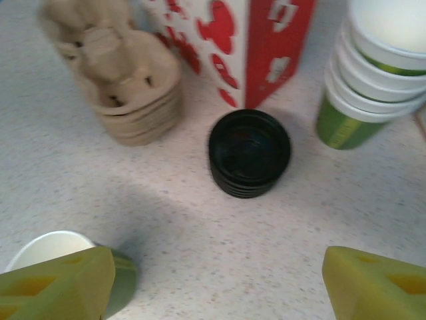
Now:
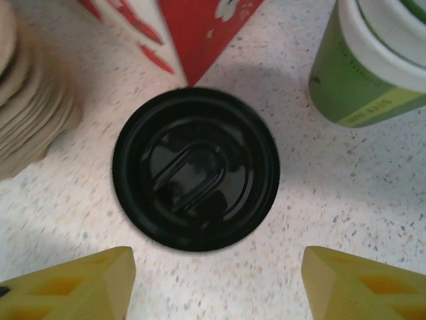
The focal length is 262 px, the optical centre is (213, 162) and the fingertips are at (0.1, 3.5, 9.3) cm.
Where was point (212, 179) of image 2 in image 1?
[253, 159]
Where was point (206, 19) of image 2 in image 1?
[261, 79]
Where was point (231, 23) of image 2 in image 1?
[274, 84]
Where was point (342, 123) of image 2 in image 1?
[332, 146]
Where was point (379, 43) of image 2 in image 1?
[342, 99]
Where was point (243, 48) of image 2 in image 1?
[278, 99]
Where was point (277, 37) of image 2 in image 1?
[299, 96]
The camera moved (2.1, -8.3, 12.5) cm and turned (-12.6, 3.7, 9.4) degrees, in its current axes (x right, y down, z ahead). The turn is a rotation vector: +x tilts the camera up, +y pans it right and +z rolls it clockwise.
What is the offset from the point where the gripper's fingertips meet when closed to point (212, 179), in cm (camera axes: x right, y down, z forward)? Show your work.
In image 1: (253, 159)
Lens distortion: small
With the camera's turn undone = (253, 159) rotated by (12.6, -3.7, -9.4) degrees = (231, 95)
Disparity in y = 95 - 179 = -84 px
Pixels from centre = 95 - 162 = -67 px
Depth = (focal length * move down - pixels from centre * move ahead) / disparity = (262 * (-8.3) - (-67) * 12.5) / (-84) = (-2174.6 - (-837.5)) / (-84) = -1337.1 / (-84) = 15.9 cm
Right of the camera = (x - centre x) * depth / focal length = (212 - 213) * 15.9 / 262 = -0.1 cm
Down from the camera = (y - centre y) * depth / focal length = (179 - 162) * 15.9 / 262 = 1.0 cm
Offset = (right, down, depth) - fingertips = (-0.1, 1.0, 15.9) - (0.1, 3.5, 9.3) = (-0.2, -2.5, 6.6) cm
Between the fingers? no
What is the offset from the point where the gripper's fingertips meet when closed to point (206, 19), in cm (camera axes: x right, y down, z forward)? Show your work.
In image 1: (261, 79)
Lens distortion: small, but the shift is too small to rely on once the turn is undone
Depth by eye ~ 16.3 cm
Right of the camera = (x - centre x) * depth / focal length = (206 - 213) * 16.3 / 262 = -0.4 cm
Down from the camera = (y - centre y) * depth / focal length = (19 - 162) * 16.3 / 262 = -8.9 cm
Offset = (right, down, depth) - fingertips = (-0.4, -8.9, 16.3) - (0.1, 3.5, 9.3) = (-0.5, -12.4, 7.0) cm
Between the fingers? no
